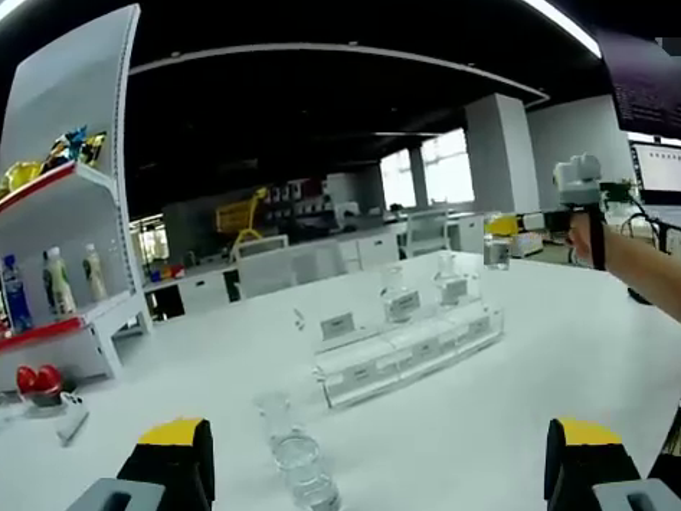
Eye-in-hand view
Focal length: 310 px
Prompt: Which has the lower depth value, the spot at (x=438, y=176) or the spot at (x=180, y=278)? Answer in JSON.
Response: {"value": "spot at (x=180, y=278)"}

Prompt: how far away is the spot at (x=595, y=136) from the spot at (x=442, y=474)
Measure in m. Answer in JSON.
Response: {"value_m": 5.5}

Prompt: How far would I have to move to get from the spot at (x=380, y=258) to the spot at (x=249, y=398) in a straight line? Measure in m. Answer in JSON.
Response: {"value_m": 2.4}

